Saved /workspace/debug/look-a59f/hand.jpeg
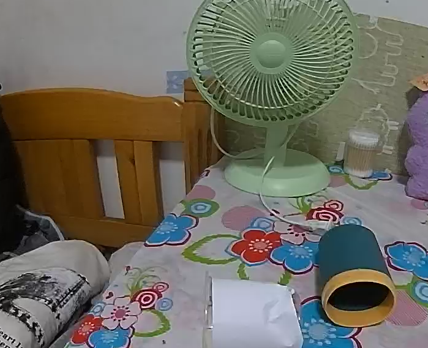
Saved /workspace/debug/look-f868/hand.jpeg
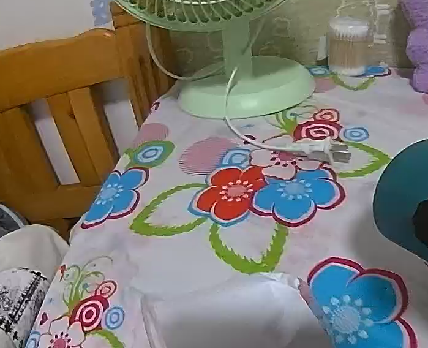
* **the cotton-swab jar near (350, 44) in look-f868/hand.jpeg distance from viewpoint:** 469 mm
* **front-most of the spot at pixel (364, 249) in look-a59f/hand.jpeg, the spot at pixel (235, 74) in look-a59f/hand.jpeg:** The spot at pixel (364, 249) in look-a59f/hand.jpeg
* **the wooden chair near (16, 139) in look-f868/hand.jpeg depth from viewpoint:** 680 mm
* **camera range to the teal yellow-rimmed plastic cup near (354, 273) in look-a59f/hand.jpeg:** 296 mm
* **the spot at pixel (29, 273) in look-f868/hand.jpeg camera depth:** 465 mm
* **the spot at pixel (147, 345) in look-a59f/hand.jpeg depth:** 304 mm
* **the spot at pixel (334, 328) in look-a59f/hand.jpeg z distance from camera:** 306 mm
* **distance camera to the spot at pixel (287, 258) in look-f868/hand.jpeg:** 245 mm
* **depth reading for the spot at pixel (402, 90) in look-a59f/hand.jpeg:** 601 mm
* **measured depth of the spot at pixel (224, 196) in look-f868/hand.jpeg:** 313 mm
